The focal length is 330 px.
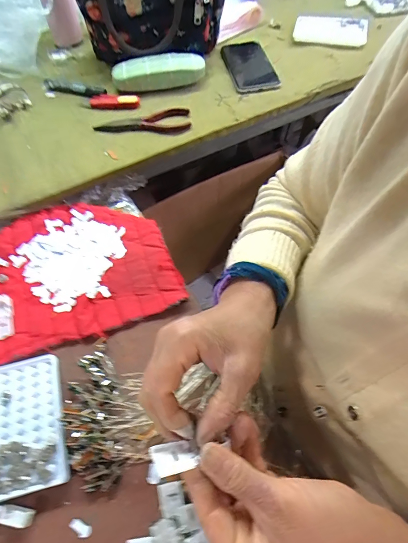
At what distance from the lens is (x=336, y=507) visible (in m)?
0.19

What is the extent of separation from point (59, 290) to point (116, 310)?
8.1cm

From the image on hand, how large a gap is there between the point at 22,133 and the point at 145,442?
0.51m

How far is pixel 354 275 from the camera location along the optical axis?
0.867ft

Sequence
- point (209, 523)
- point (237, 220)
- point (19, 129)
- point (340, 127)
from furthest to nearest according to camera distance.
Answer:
1. point (237, 220)
2. point (19, 129)
3. point (340, 127)
4. point (209, 523)

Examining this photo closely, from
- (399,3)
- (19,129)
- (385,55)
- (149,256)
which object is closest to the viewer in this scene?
(385,55)

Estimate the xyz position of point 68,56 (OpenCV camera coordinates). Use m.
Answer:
(-0.280, -0.433, 0.692)

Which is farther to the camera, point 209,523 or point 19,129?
point 19,129

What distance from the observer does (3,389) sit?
0.33 metres

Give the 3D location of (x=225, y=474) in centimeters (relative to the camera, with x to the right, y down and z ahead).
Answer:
(1.3, 12.7, 19.6)

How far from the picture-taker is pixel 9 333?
0.37m

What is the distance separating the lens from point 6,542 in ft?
0.85

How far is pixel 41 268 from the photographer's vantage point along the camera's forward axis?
421mm

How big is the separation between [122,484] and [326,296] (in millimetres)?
255

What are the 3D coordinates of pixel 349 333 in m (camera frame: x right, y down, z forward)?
(0.111, 0.050, 0.267)

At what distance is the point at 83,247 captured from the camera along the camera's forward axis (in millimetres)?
442

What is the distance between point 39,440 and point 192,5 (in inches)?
27.33

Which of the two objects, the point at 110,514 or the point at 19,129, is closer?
the point at 110,514

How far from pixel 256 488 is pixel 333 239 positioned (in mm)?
201

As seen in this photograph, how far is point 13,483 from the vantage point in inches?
10.74

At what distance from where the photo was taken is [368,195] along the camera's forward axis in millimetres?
269

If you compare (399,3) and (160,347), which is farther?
(399,3)

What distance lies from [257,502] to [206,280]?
36.80 inches
